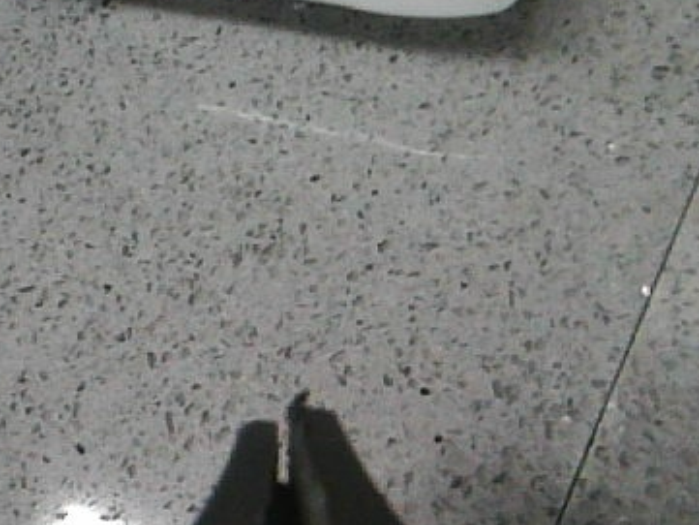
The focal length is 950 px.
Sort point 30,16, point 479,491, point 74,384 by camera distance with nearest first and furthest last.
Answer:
point 479,491 < point 74,384 < point 30,16

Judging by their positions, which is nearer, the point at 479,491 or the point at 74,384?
the point at 479,491

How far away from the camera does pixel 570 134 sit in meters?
0.227

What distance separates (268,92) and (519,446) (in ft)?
0.358

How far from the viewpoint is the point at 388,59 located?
0.244 m

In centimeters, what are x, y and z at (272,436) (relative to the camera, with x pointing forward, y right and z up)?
(10.8, -0.9, -2.0)

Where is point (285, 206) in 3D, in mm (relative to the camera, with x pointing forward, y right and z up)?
(234, -16, 14)

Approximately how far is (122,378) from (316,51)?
9.8 centimetres

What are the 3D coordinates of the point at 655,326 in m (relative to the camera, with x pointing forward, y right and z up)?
(0.208, 0.064, -0.013)

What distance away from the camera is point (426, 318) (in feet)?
0.713

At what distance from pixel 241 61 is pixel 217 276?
6.2 centimetres

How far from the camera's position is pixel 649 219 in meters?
0.217

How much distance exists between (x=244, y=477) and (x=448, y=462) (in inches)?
4.51

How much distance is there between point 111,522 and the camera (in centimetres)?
21.3

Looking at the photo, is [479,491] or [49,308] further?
[49,308]

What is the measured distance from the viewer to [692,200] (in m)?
0.217

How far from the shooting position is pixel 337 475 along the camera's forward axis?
0.097m

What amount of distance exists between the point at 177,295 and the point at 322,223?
40mm

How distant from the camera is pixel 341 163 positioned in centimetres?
23.6

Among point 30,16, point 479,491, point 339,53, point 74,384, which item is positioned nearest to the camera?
point 479,491

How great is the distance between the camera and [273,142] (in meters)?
0.242

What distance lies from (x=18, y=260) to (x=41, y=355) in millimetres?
28

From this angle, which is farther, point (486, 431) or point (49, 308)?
point (49, 308)
